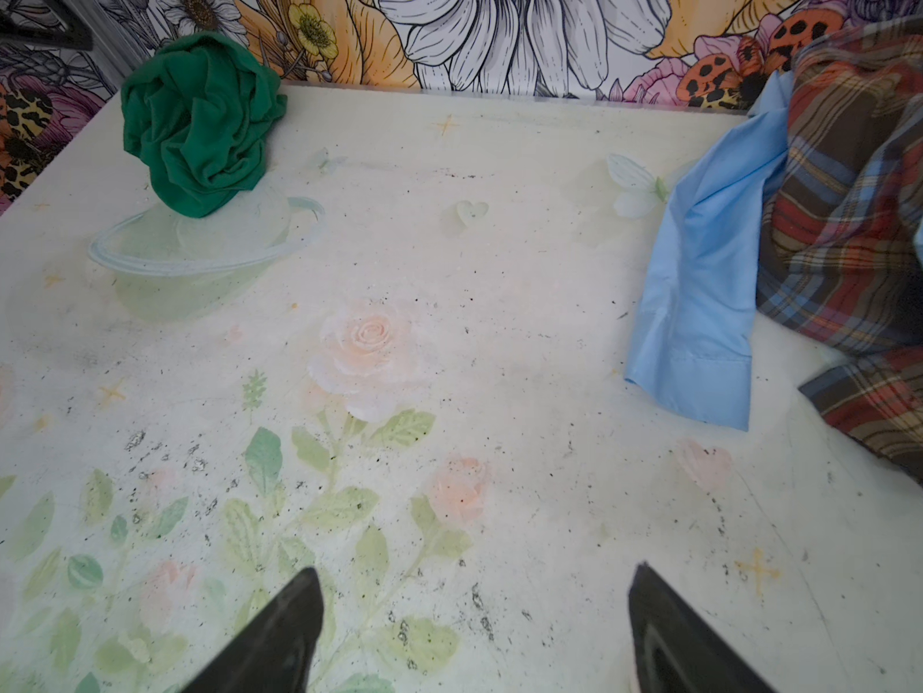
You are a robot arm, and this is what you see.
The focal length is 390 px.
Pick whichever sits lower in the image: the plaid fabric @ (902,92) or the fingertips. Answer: In the image, the fingertips appear lower than the plaid fabric @ (902,92).
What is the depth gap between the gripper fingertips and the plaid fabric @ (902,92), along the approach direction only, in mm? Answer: About 244 mm.
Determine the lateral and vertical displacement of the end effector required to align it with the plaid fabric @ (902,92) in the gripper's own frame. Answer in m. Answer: Move 0.29 m to the right and 0.12 m up.
